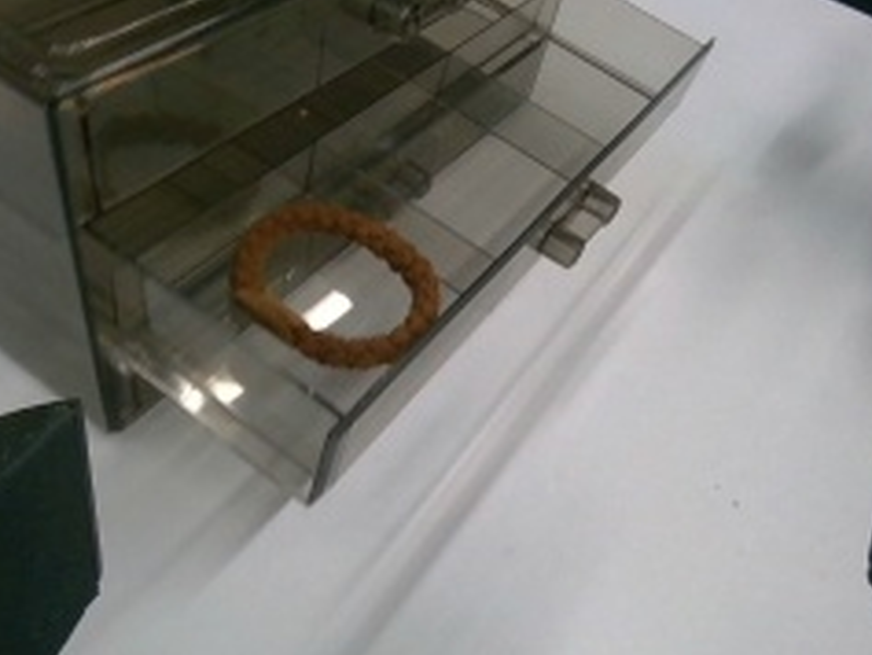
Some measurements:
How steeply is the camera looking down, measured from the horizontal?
Roughly 48 degrees.
